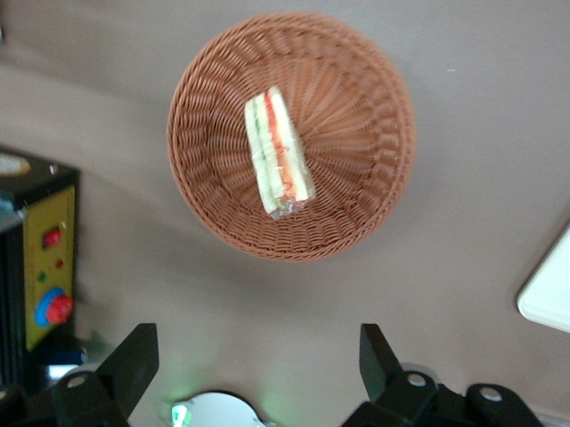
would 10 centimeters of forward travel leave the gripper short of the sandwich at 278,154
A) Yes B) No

A

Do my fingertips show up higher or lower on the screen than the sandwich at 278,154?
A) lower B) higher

A

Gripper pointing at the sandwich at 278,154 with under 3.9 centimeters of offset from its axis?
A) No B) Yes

A

